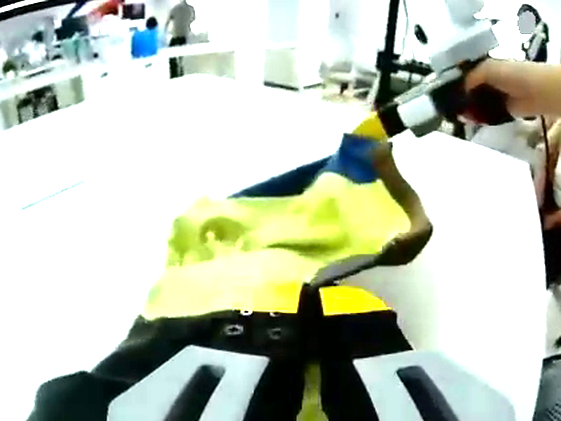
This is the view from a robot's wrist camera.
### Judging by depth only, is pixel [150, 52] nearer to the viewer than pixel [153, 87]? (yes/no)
no

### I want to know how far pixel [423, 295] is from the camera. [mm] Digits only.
216

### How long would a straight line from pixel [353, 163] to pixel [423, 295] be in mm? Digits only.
134

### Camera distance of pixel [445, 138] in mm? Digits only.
530

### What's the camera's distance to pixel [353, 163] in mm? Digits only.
242

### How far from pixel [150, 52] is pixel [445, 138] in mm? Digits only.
2465

